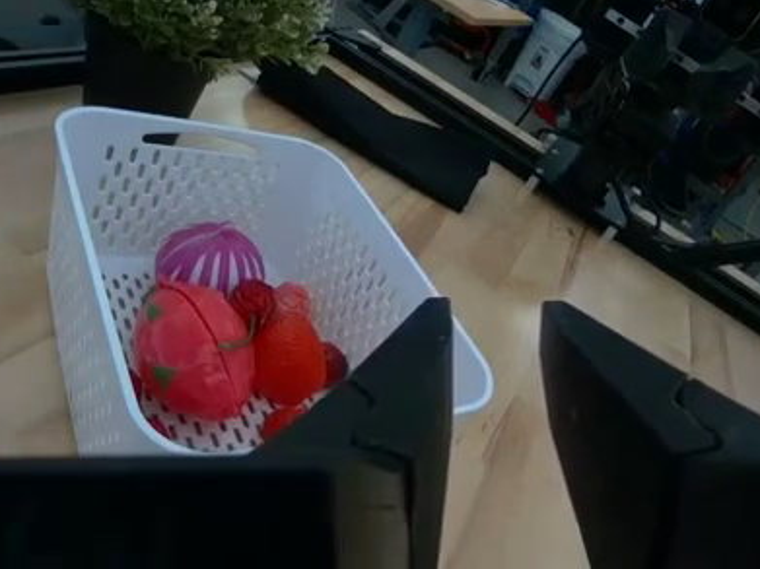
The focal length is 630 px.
The produce at column 191, row 342: how far above or below the gripper axis, as the wrist camera sees it?
Options: 0.078 m down | 0.078 m up
0.078 m down
how much further forward from the gripper tips to the basket at column 265, row 181
Options: 0.356 m | 0.249 m
0.249 m
How big is the sideways gap from the hand to the produce at column 191, row 342, and which way?
Options: 0.113 m to the right | 0.113 m to the left
0.113 m to the left
In this picture, the basket at column 265, row 181 is left of the gripper or right?
Options: right | left
left
How far does the hand have to reach forward to get level with the produce at column 191, row 342?
Options: 0.184 m | 0.093 m | 0.131 m | 0.260 m
0.131 m
